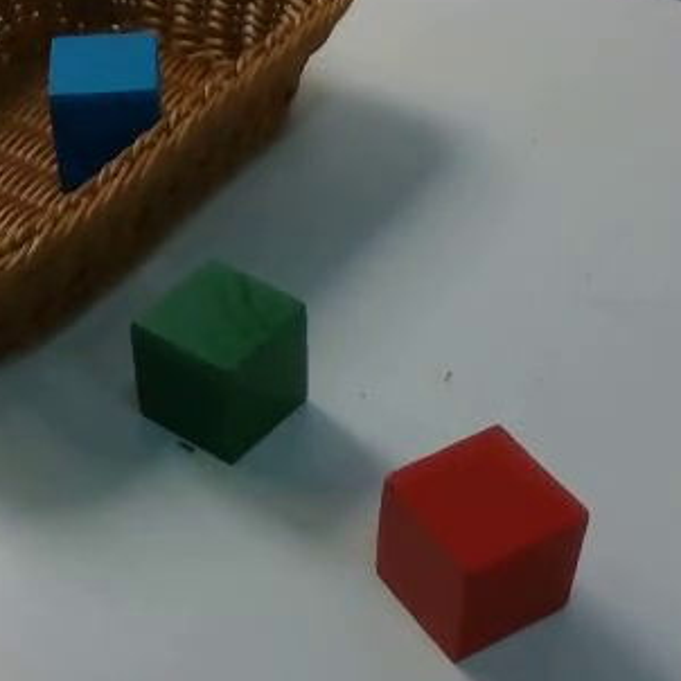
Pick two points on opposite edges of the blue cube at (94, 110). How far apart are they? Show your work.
True span: about 4.8 cm
Opposite edges: (51, 113), (159, 108)
Span in pixels = sqrt((159 - 51)^2 + (113 - 108)^2) = 108 px
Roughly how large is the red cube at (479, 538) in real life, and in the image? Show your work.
True span: about 7.2 cm
Opposite edges: (387, 586), (568, 494)
Span in pixels = sqrt((568 - 387)^2 + (586 - 494)^2) = 203 px
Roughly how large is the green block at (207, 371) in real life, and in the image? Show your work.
True span: about 7.3 cm
Opposite edges: (154, 418), (292, 297)
Span in pixels = sqrt((292 - 154)^2 + (418 - 297)^2) = 184 px
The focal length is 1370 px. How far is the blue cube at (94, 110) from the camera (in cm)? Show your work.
Depth = focal length * true span / span in pixels = 1370 * 4.8 / 108 = 60.9 cm
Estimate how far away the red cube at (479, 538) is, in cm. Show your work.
Depth = focal length * true span / span in pixels = 1370 * 7.2 / 203 = 48.6 cm
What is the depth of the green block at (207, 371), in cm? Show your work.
Depth = focal length * true span / span in pixels = 1370 * 7.3 / 184 = 54.4 cm
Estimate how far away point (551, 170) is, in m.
0.655
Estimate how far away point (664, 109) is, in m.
0.682
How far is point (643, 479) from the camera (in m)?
0.523
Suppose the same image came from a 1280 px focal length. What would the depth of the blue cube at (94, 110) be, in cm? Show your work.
Depth = focal length * true span / span in pixels = 1280 * 4.8 / 108 = 56.9 cm
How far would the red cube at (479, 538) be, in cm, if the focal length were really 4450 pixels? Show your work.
Depth = focal length * true span / span in pixels = 4450 * 7.2 / 203 = 157.8 cm
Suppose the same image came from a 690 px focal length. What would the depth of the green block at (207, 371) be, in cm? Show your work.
Depth = focal length * true span / span in pixels = 690 * 7.3 / 184 = 27.4 cm
